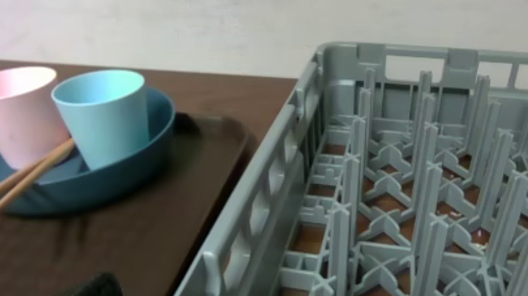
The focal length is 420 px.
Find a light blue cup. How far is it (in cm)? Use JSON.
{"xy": [85, 106], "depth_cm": 34.7}
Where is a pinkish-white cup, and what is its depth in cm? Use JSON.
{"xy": [7, 97], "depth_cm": 35.6}
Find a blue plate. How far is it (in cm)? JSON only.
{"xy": [73, 188], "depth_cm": 33.4}
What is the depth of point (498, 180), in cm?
33.1
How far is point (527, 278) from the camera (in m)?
0.23
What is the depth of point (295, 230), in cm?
33.6
